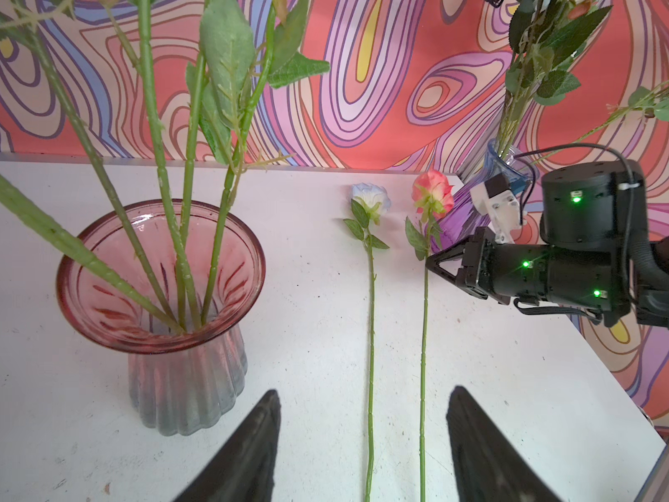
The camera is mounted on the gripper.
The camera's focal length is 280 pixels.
Please tell me the depth of the point at (325, 359) as seen from the camera. Report lengths in inches.
15.2 inches
Could you estimate how far the point at (427, 44) is from the camera (inches)?
21.1 inches
Tell me if the point at (105, 92) is beyond 24 inches from the camera. True or false?
False
What's the distance to the point at (584, 113) from the camera position (inches)?
22.6 inches
Is the point at (582, 367) or is the point at (361, 315) the farther one from the camera?
The point at (582, 367)
Need depth of the point at (177, 409) from the camera. Report lengths in inches.
9.9 inches
